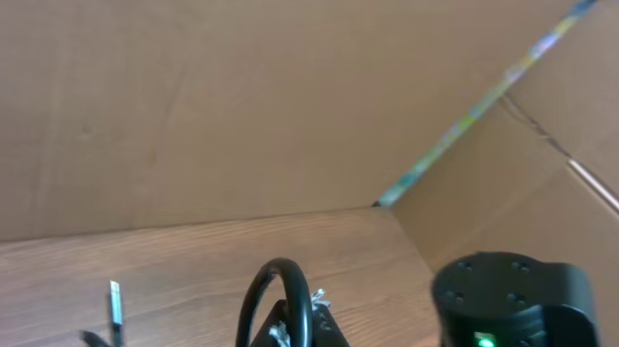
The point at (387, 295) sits 88.5 centimetres from the camera.
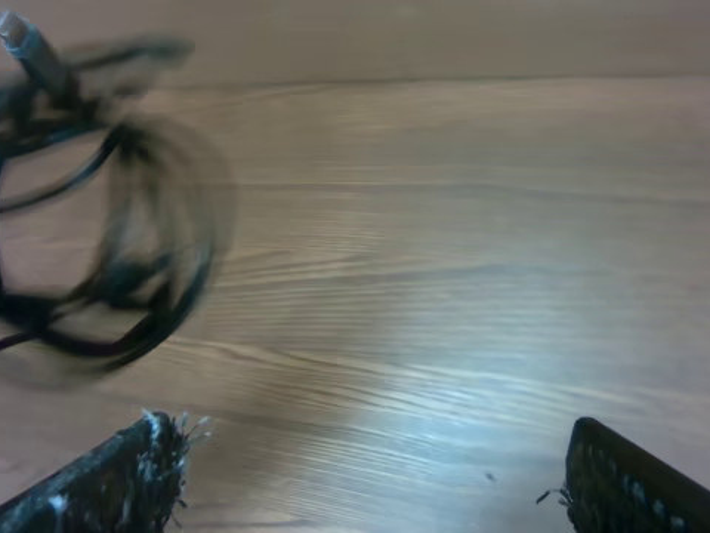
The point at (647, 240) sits 49.1 centimetres from the camera.
